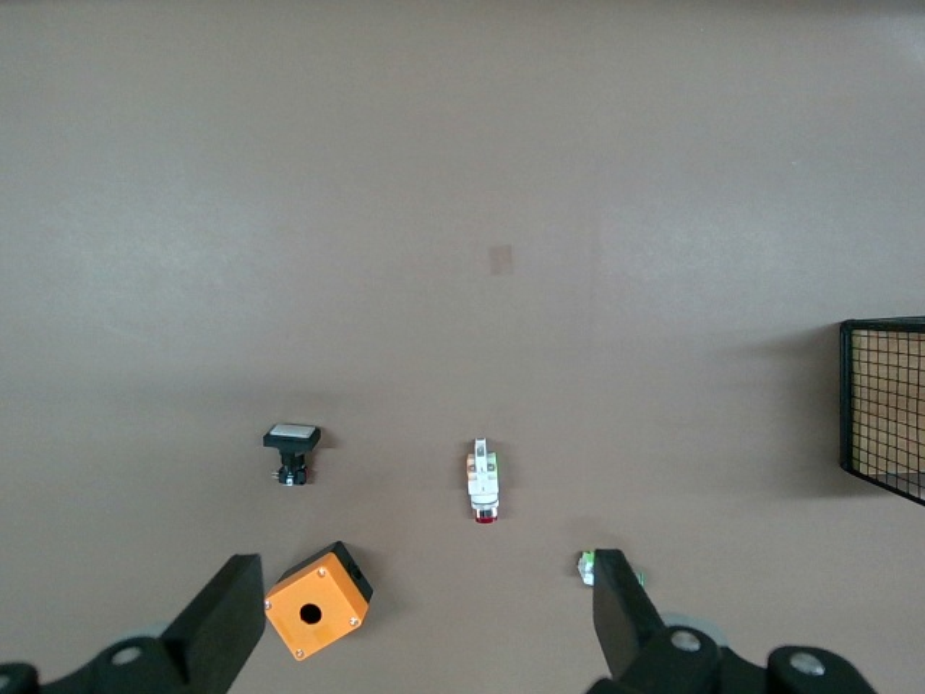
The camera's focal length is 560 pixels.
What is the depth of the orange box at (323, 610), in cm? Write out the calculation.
Actual span ≈ 8.1 cm
Edge pixels: (297, 566), (340, 638)
Span in the image = √((340 - 297)² + (638 - 566)²) = 84 px
Distance from the camera = focal length × actual span / span in the image = 560 × 8.1 / 84 = 54.0 cm
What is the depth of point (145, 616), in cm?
61.4
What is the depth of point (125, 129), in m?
0.569
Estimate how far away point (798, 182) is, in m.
0.559
